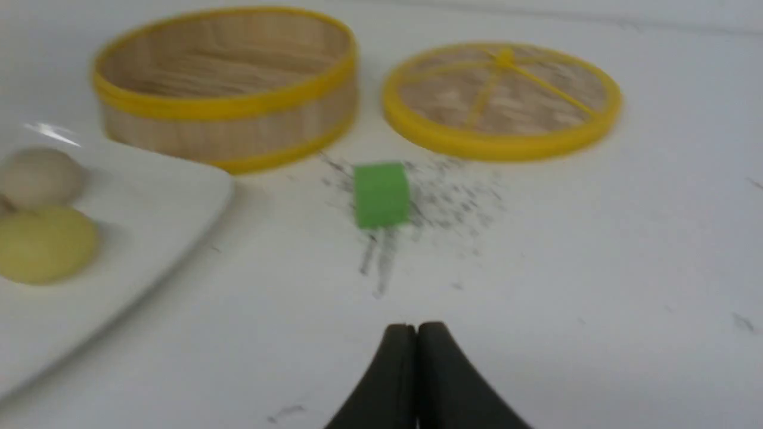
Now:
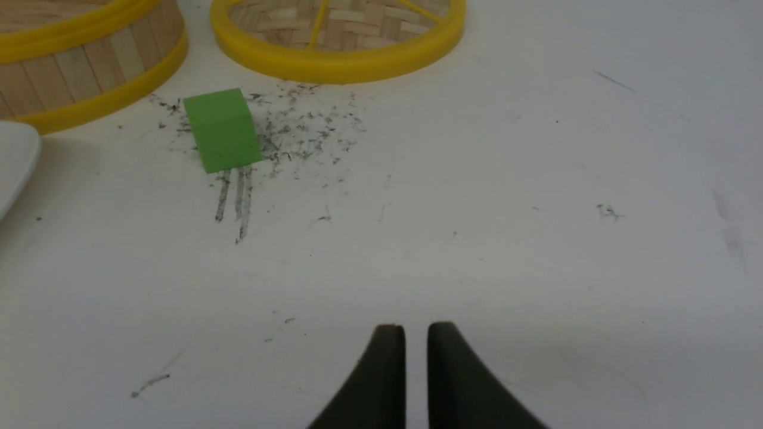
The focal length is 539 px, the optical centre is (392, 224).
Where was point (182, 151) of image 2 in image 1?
[339, 206]
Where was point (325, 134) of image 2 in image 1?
[468, 208]
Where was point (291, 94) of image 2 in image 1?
[440, 166]
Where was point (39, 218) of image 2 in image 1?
[220, 248]
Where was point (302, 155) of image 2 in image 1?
[444, 224]
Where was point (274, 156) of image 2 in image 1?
[418, 222]
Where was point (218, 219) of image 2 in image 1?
[362, 272]
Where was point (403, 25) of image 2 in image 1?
[556, 115]
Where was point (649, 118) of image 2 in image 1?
out of view
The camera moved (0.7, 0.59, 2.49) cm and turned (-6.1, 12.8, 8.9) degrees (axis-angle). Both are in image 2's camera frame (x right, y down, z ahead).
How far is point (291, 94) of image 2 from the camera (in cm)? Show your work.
In image 1: (440, 166)
Lens distortion: small
Corrected for the turn = (440, 166) rotated by (6.1, -12.8, -8.9) degrees = (305, 109)
Shift in y = 109 - 94 = 15 px
Pixels from centre = 109 - 224 = -115 px
Depth = (focal length · move down - pixels from centre · move ahead) / shift = (539 · 0.59 - (-115) · 2.49) / 15 = (318.01 - (-286.35)) / 15 = 604.36 / 15 = 40.3 cm
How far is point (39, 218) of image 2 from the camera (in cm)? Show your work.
In image 1: (220, 248)
Lens distortion: small
Corrected for the turn = (220, 248) rotated by (6.1, -12.8, -8.9) degrees = (77, 229)
Shift in x = 77 - 39 = 38 px
Pixels from centre = 77 - 392 = -315 px
Depth = (focal length · move right - pixels from centre · move ahead) / shift = (539 · 0.7 - (-315) · 2.49) / 38 = (377.3 - (-784.35)) / 38 = 1161.65 / 38 = 30.6 cm
